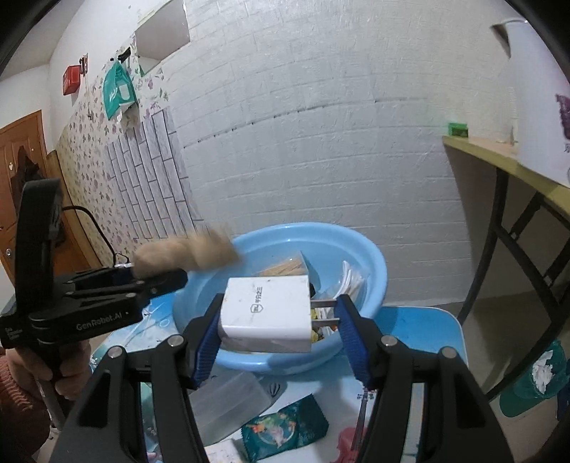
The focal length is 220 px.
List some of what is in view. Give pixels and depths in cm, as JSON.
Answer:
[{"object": "white charger", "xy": [265, 313], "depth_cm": 9.6}]

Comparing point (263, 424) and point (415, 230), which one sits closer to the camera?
point (263, 424)

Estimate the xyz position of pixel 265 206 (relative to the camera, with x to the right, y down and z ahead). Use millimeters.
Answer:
(-61, -118, 757)

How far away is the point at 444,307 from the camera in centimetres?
72.8

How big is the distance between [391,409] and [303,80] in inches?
26.81

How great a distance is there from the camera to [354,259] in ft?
0.913

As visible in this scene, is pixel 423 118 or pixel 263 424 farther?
pixel 423 118

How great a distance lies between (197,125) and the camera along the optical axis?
0.663 metres

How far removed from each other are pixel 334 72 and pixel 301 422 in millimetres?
723

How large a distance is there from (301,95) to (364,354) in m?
0.649

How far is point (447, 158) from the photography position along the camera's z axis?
0.474 metres

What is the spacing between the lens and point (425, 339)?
0.211 meters

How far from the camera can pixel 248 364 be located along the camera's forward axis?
5.74 inches

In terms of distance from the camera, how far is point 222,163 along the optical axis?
0.716m

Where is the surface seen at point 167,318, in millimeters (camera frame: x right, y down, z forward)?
(-215, 146, 350)

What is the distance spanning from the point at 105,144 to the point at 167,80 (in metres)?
0.607

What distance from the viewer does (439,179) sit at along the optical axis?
20.38 inches

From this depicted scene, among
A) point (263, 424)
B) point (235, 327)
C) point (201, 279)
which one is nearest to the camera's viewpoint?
point (235, 327)
